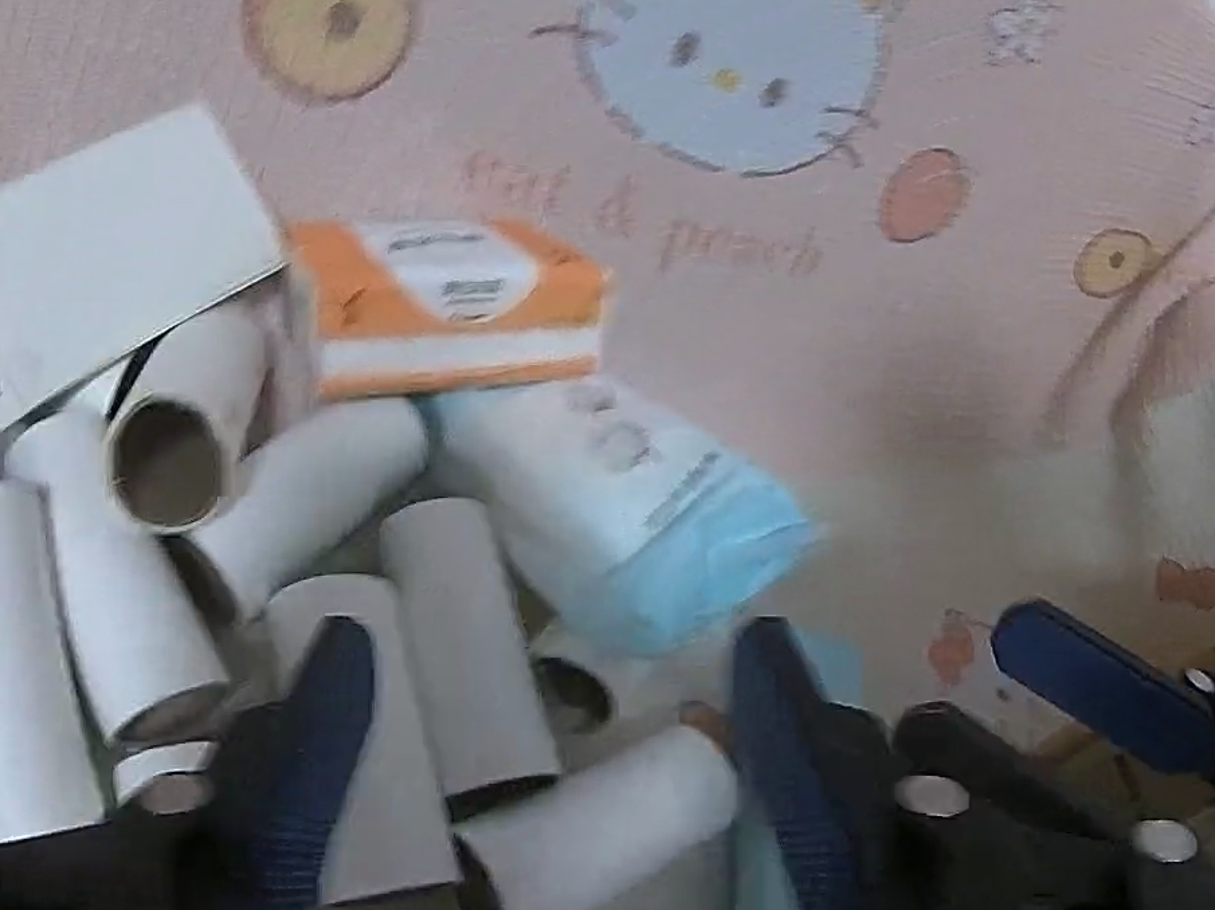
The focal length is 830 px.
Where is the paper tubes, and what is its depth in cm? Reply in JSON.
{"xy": [450, 646], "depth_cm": 24.6}
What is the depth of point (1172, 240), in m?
0.491
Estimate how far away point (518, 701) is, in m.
0.241
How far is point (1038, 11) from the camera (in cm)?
37.3
